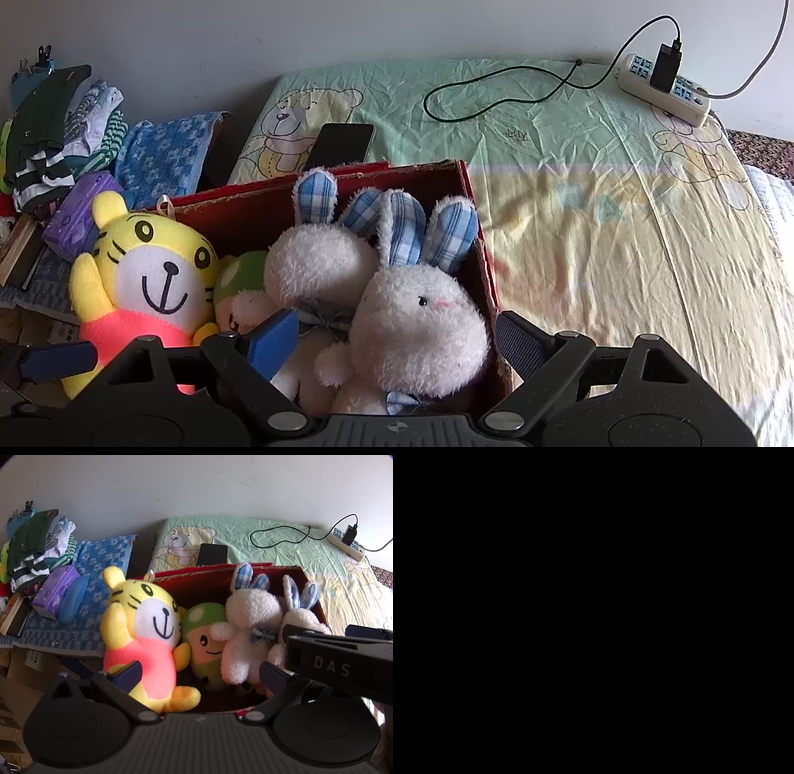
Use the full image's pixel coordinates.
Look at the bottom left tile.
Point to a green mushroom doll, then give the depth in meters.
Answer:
[206, 636], 0.228 meters

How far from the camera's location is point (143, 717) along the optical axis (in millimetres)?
58

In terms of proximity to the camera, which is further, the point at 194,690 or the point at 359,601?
the point at 359,601

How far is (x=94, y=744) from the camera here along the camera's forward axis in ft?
0.127

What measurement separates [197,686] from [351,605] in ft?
1.460

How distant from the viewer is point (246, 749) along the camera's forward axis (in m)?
0.043

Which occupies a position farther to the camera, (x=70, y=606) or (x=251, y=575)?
(x=70, y=606)

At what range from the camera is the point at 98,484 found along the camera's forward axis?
0.406 m

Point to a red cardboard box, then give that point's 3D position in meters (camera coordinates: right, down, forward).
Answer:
[211,577], at (0.012, -0.058, 0.257)

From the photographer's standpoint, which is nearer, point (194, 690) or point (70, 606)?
point (194, 690)

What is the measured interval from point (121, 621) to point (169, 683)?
0.288 feet

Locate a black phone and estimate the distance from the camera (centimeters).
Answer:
(212, 554), 43.2 centimeters

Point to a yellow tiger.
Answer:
[145, 631]

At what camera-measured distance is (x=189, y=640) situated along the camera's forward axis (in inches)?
9.31

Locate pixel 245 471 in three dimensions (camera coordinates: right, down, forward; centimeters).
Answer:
(12.8, -43.5, 40.1)

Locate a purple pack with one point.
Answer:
(55, 591)

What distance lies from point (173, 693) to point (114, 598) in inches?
4.91

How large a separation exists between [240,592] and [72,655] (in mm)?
378

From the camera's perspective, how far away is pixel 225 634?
21.1 centimetres

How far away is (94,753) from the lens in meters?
0.036

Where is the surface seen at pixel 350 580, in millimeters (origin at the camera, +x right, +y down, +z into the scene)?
(448, -114, 409)

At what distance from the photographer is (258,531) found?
1.607 ft
